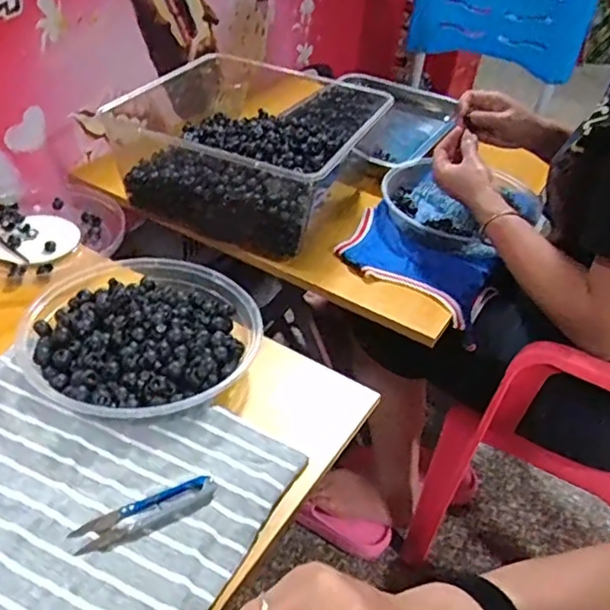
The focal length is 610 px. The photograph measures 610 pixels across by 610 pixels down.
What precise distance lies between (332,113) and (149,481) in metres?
0.83

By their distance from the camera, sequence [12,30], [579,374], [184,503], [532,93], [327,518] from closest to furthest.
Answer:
[184,503]
[579,374]
[12,30]
[327,518]
[532,93]

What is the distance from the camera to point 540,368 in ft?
2.32

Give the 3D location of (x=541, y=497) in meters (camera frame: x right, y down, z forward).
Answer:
(0.444, 0.361, 1.139)

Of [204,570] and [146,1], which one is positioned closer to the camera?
[204,570]

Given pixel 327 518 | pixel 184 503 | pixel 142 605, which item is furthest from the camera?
pixel 327 518

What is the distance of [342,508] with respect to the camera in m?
1.00

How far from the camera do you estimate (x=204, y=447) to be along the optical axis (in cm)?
48.7

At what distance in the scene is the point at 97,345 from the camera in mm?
513

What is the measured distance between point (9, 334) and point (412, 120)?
880 mm

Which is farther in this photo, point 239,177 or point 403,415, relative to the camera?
point 403,415

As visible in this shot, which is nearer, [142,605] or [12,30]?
[142,605]

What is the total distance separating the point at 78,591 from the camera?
0.39m

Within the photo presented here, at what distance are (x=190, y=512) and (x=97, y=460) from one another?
0.09 m

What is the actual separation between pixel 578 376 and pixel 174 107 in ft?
2.52

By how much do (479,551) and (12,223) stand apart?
2.907ft

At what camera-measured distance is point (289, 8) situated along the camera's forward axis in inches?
49.44

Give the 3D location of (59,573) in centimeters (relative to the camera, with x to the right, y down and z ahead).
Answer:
(-16.1, 17.6, 39.8)

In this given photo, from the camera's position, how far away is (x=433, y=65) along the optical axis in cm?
163.8

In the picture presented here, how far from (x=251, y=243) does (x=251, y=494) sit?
0.39 meters

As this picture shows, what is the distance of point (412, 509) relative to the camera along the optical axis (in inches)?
39.91

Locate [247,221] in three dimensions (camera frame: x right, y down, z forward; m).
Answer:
(-0.071, -0.102, 0.744)

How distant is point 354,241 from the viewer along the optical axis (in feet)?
2.68
